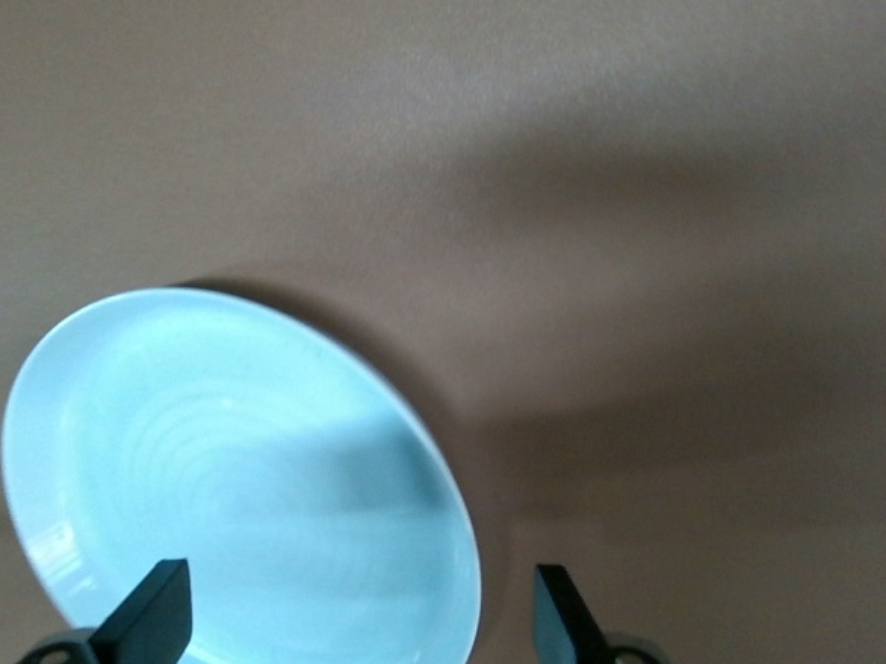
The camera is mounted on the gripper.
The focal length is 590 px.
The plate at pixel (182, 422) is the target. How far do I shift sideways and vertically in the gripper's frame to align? 7.0 cm left and 3.3 cm up
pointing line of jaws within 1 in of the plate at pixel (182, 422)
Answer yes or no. no
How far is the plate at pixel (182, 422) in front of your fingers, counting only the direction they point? 5.3 cm
